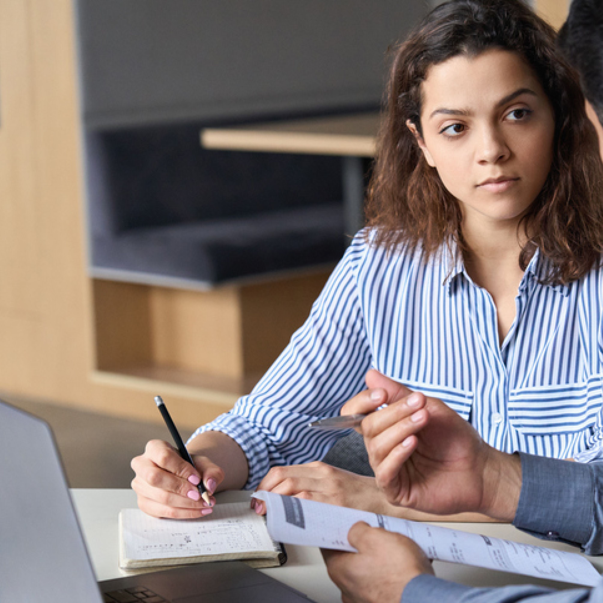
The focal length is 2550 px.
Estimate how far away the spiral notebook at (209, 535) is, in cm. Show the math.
Endpoints: (119, 555), (278, 544)
Real size: about 14.7 cm
Size in pixels = sqrt((278 - 119)^2 + (555 - 544)^2) = 159 px
Distance from the camera = focal length * real size / size in pixels = 2550 * 14.7 / 159 = 235.8 cm
